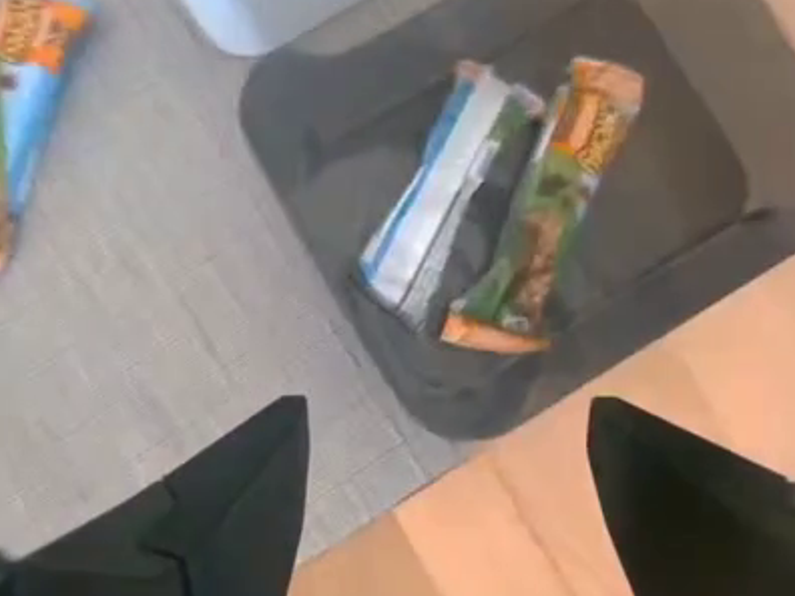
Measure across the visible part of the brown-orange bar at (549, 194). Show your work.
Real span: about 13.1 cm
Opposite edges: (489, 350), (601, 60)
Span in the image = sqrt((601 - 489)^2 + (350 - 60)^2) = 311 px
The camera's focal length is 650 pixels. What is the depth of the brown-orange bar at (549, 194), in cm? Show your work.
Distance from the camera = focal length * real span / span in the image = 650 * 13.1 / 311 = 27.4 cm
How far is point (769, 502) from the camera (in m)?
0.069
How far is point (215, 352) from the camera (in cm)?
27.4
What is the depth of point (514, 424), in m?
0.276
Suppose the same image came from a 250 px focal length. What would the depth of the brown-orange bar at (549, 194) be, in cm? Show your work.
Distance from the camera = focal length * real span / span in the image = 250 * 13.1 / 311 = 10.5 cm
